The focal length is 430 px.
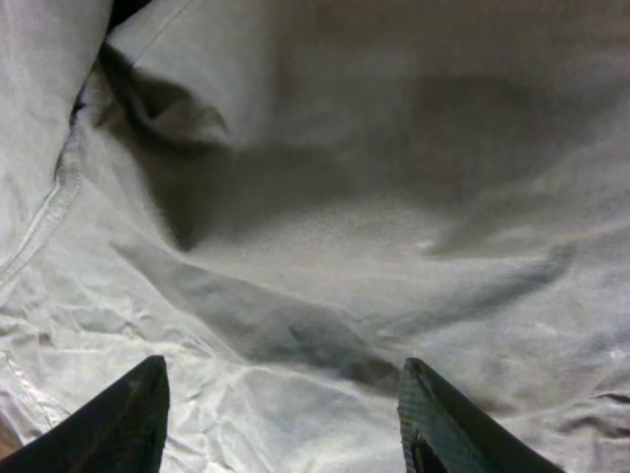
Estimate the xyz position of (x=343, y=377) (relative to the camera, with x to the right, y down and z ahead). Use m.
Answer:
(0.011, 0.058, 0.176)

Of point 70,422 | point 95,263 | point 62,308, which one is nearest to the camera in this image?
point 70,422

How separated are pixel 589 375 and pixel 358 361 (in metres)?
0.07

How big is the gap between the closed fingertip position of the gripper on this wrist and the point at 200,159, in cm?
9.0

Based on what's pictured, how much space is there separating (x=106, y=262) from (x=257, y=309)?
0.09 meters

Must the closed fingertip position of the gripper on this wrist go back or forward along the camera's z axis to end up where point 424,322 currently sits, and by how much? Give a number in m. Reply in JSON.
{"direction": "forward", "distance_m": 0.050}

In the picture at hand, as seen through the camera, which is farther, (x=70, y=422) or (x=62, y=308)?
(x=62, y=308)

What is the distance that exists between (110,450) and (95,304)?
0.20m

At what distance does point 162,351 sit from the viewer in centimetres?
22.8

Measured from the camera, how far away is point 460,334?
0.14m

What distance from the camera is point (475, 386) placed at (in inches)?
5.69

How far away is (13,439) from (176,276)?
1.139ft

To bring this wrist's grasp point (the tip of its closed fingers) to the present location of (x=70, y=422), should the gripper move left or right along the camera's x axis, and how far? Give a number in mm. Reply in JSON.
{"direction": "left", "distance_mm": 31}

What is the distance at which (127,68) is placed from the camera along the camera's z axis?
14.8cm

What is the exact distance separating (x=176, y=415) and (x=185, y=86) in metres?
0.20

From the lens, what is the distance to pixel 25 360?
30.5cm

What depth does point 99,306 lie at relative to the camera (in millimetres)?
235

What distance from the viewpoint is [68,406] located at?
30.7 centimetres

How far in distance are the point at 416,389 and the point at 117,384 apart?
2.29 inches

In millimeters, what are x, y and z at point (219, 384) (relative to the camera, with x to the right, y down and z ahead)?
(-50, 78, 220)

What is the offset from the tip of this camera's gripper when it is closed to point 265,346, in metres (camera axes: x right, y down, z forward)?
(-0.016, 0.015, 0.097)

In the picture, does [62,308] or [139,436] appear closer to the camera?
[139,436]

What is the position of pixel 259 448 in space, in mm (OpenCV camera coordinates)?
(-30, 114, 228)

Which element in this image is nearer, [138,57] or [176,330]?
[138,57]

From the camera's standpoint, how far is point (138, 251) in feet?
0.66

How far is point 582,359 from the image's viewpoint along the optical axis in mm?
128

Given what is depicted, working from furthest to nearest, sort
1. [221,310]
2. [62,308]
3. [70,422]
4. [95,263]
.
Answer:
[62,308]
[95,263]
[221,310]
[70,422]
